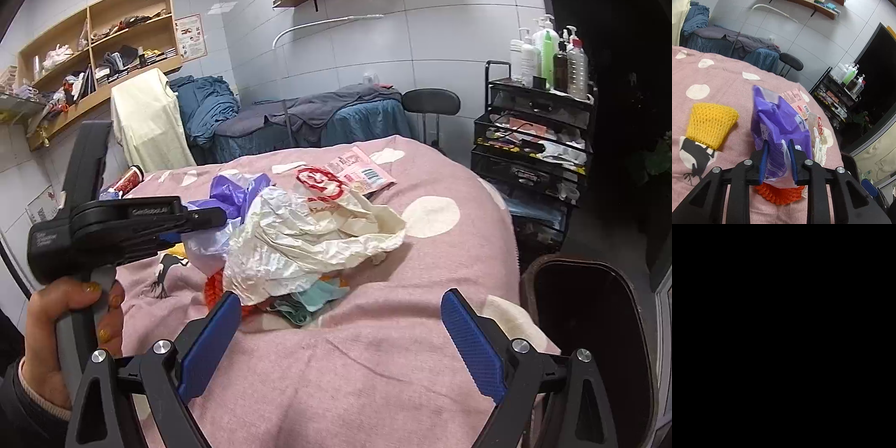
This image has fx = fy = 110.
Question: Camera distance of the crumpled purple plastic wrapper near (x=778, y=120)?
Answer: 125 mm.

Question: Who is nearer to the camera, the pink printed packet near (x=795, y=101) or pixel (x=716, y=42)?
Answer: The pink printed packet near (x=795, y=101).

Question: Range to pixel (x=781, y=172)?
Answer: 94 mm.

